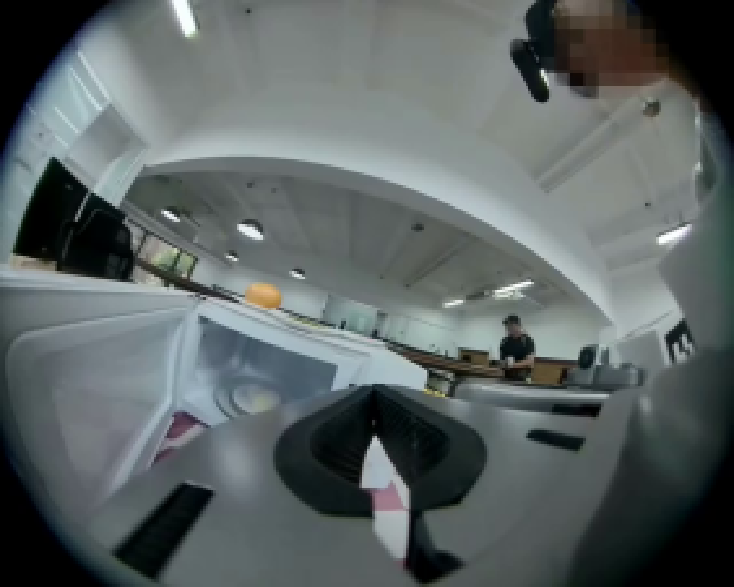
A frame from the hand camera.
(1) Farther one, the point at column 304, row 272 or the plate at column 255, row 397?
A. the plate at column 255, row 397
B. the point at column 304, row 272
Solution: B
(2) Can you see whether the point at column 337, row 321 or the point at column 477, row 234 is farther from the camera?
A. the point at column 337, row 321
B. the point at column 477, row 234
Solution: A
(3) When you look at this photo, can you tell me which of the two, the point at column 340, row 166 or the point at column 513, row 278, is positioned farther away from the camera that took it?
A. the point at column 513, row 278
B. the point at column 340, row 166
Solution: A
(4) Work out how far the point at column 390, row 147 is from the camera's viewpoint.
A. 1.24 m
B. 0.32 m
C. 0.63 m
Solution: A
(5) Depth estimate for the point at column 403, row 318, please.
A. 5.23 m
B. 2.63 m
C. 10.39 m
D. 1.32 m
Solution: A
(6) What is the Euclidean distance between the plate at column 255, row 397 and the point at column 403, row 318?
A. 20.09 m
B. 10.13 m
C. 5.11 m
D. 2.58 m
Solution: C
